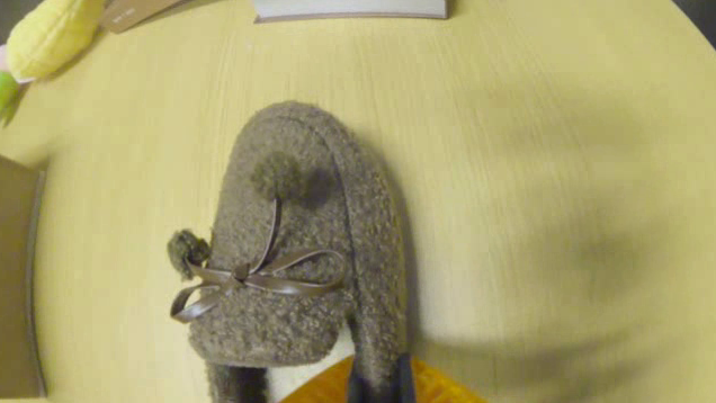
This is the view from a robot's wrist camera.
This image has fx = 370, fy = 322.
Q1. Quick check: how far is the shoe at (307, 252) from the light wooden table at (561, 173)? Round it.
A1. ~16 centimeters

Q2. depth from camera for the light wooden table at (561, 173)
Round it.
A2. ~20 centimeters

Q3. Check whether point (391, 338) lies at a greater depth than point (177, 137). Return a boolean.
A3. False

